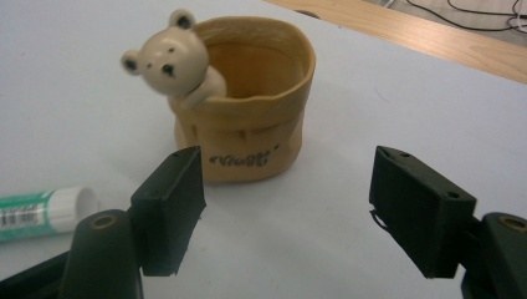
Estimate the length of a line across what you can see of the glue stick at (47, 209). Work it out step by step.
True size ≈ 2.3 cm
Edge pixels: (45, 192), (50, 233)
Size in pixels = √((50 − 45)² + (233 − 192)²) = 41 px
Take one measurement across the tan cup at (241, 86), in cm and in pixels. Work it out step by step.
True size ≈ 9.6 cm
Edge pixels: (226, 181), (253, 18)
Size in pixels = √((253 − 226)² + (181 − 18)²) = 165 px
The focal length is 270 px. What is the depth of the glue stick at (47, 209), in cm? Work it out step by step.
Distance from the camera = focal length × true size ÷ size in pixels = 270 × 2.3 ÷ 41 = 15.1 cm
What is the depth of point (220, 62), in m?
0.17
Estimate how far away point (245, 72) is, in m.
0.18
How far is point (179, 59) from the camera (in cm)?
10.6
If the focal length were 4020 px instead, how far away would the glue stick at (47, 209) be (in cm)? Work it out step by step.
Distance from the camera = focal length × true size ÷ size in pixels = 4020 × 2.3 ÷ 41 = 225.5 cm
